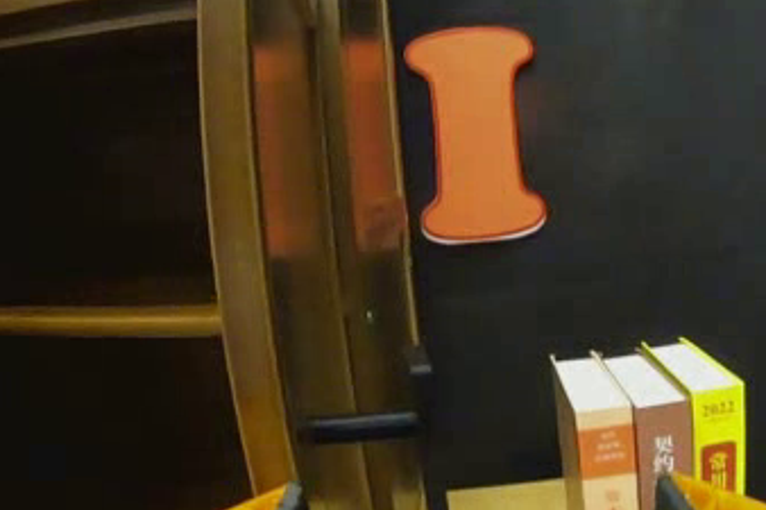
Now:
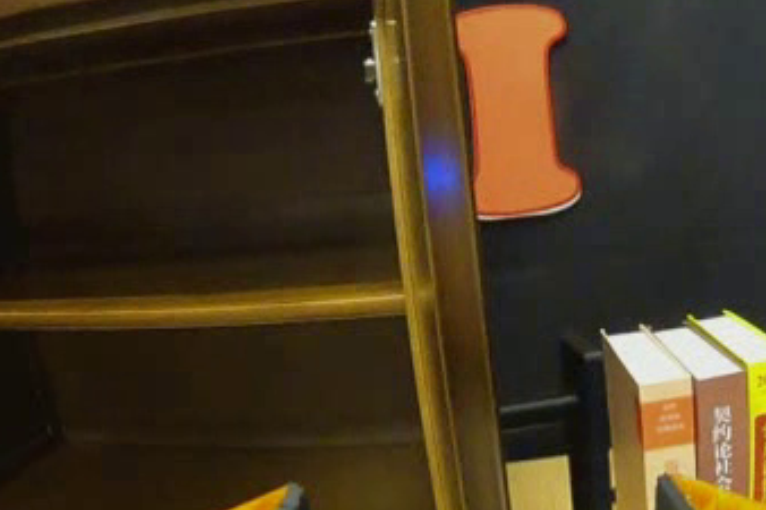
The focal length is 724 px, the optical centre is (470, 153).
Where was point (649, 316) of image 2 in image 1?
[603, 343]
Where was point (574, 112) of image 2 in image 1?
[540, 137]
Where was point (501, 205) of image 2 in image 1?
[460, 229]
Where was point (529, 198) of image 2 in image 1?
[491, 223]
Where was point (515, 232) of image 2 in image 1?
[475, 257]
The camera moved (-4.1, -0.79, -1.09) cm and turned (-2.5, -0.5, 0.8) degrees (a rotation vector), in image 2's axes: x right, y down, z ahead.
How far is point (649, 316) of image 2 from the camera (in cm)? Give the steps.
Same point in image 1: (603, 343)
Lens distortion: too large to triangulate
Estimated depth ≈ 98.6 cm
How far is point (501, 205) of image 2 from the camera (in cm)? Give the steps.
Same point in image 1: (460, 229)
Lens distortion: too large to triangulate
Estimated depth ≈ 98.8 cm
